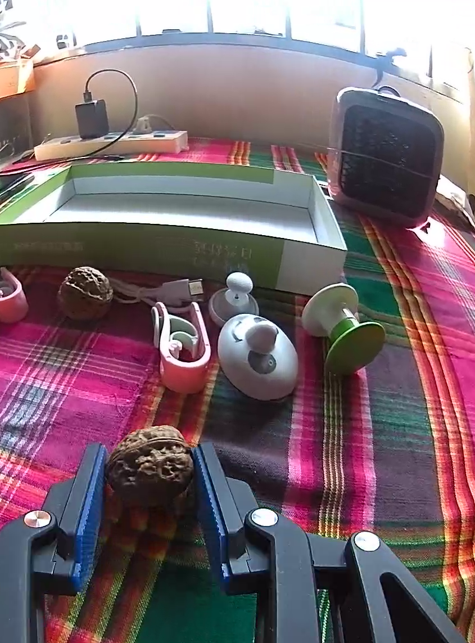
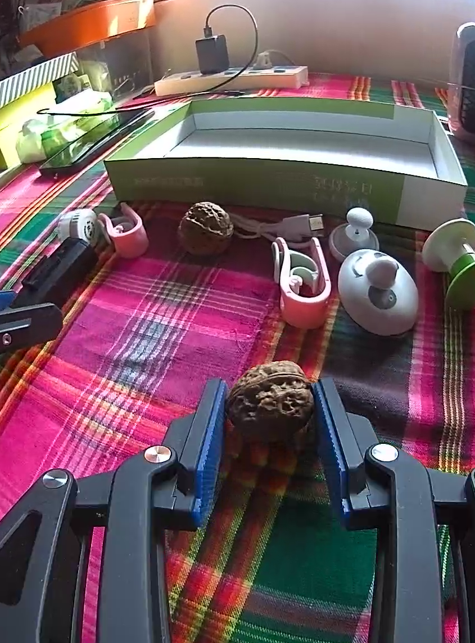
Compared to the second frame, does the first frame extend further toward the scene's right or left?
right
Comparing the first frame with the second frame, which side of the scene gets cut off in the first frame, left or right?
left
